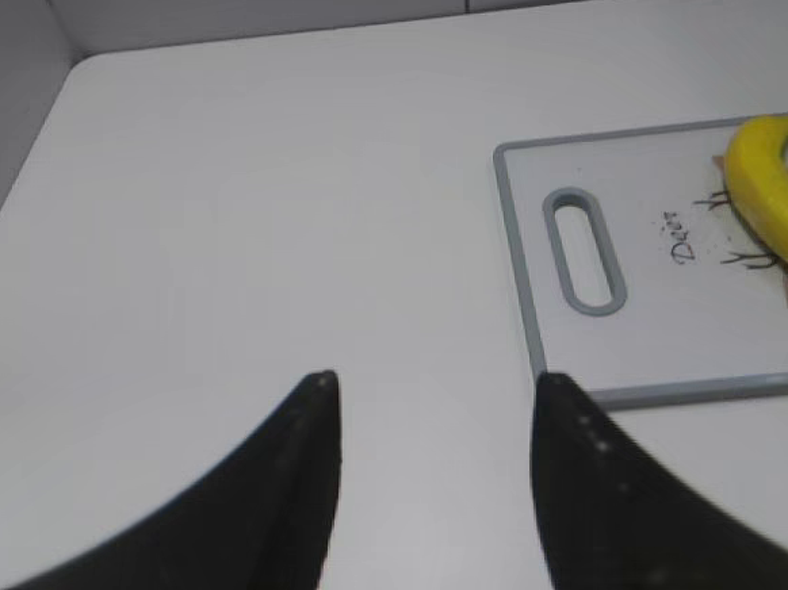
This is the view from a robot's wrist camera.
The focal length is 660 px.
The banana has a depth from the camera of 42 cm.
To reach the banana, the hand has to go right.
The straight-line distance between the gripper tips and the cutting board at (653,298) is 33 cm.
